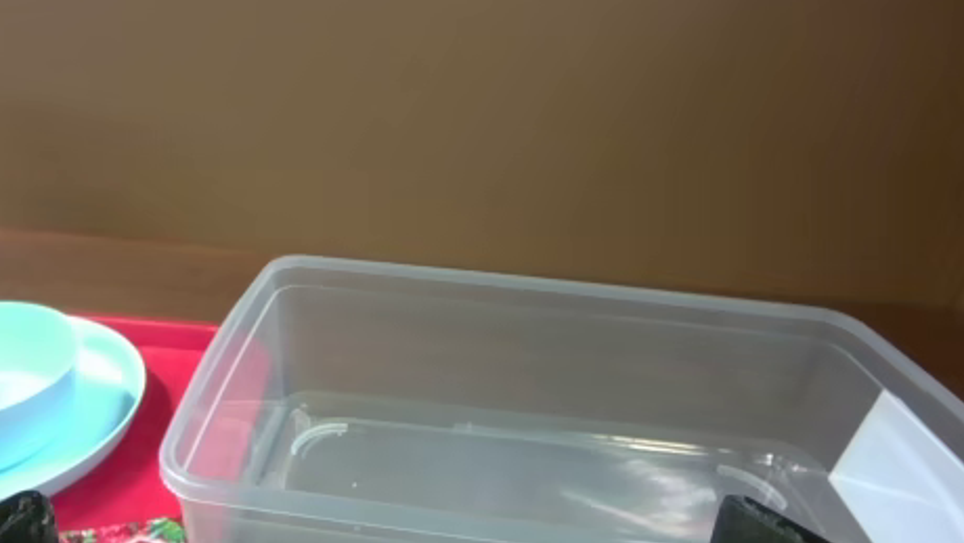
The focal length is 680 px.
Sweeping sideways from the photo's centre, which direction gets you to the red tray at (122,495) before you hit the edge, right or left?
Left

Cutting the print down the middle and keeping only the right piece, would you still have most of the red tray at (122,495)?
No

